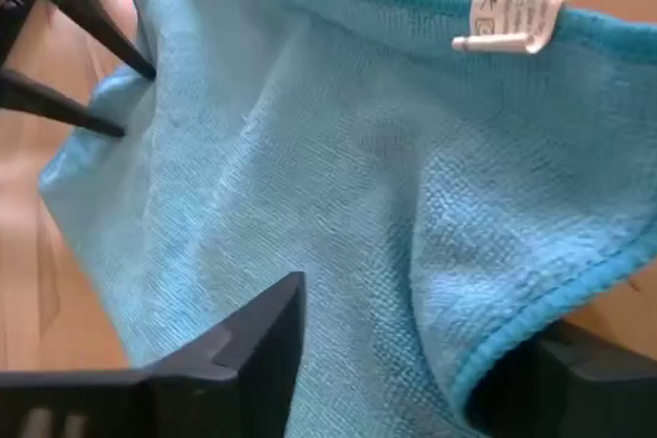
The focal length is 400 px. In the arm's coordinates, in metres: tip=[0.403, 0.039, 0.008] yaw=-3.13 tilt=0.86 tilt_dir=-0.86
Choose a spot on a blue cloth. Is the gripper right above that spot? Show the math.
Blue cloth: pixel (471, 183)
Going straight down, the gripper lands at: (391, 290)
Offset right in the image: about 0.027 m
Offset up in the image: about 0.025 m
Image right, in the arm's axes = (cos(yaw), sin(yaw)) = (cos(-3.13), sin(-3.13)) = (-1.000, -0.012)
Image up, in the arm's axes = (-sin(yaw), cos(yaw)) = (0.012, -1.000)
Move = offset right * image right + offset up * image up = 0.027 * (-1.000, -0.012) + 0.025 * (0.012, -1.000) = (-0.027, -0.025) m
New position = tip + move = (0.403, 0.039) + (-0.027, -0.025) = (0.376, 0.014) m
Distance to move = sqrt((-0.027)^2 + (-0.025)^2) = 0.037 m
Lined up (within 0.02 m)? 0.037 >= 0.02, so no
